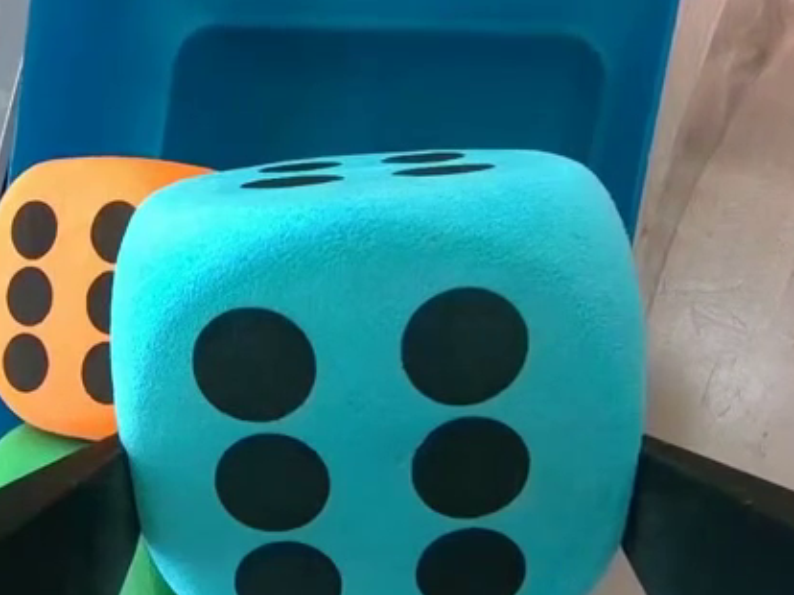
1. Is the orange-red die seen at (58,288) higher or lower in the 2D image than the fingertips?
Higher
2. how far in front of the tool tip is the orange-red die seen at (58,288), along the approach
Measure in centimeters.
7.0 cm
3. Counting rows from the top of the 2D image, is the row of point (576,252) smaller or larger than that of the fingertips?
Smaller
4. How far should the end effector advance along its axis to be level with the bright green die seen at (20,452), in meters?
0.062 m
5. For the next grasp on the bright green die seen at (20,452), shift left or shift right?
Left
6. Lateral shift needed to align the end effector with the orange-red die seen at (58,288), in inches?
Left 3.3 in
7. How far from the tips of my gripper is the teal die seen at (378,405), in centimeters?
2.4 cm
